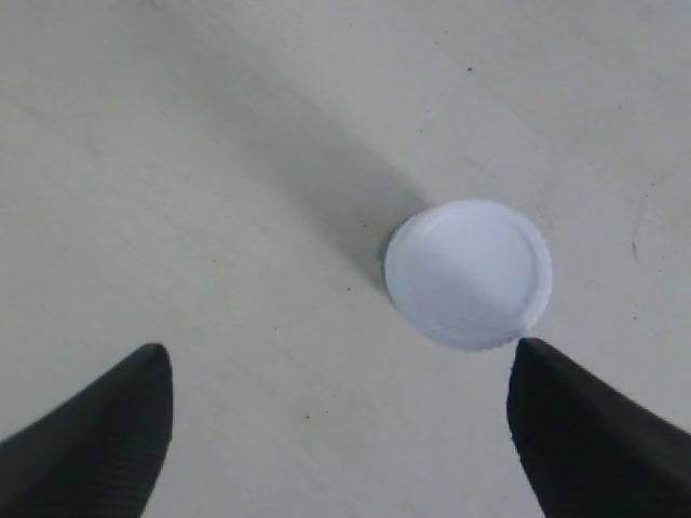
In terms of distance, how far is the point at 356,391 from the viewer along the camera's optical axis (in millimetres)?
193

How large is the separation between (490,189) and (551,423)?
11.0 cm

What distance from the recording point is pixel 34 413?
0.194m

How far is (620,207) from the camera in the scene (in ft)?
0.643

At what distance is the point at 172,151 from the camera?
7.82 inches

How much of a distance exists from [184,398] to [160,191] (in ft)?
0.250

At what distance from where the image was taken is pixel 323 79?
19.9 cm

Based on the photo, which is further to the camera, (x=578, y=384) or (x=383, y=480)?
(x=383, y=480)

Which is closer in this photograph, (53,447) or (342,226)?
(53,447)

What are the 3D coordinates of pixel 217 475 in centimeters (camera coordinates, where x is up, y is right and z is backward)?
(-8.6, -4.5, -19.3)

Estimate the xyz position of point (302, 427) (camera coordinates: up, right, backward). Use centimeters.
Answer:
(-6.9, -1.5, -19.3)

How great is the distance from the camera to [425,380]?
0.634 ft

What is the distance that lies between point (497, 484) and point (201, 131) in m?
0.167

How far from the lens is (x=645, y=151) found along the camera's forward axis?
19.7 cm

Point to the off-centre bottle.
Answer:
[466,273]

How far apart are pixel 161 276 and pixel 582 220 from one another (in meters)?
0.156

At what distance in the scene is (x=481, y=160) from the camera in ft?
0.647

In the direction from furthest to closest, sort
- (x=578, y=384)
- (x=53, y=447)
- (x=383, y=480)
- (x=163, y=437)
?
(x=383, y=480) > (x=163, y=437) > (x=578, y=384) > (x=53, y=447)
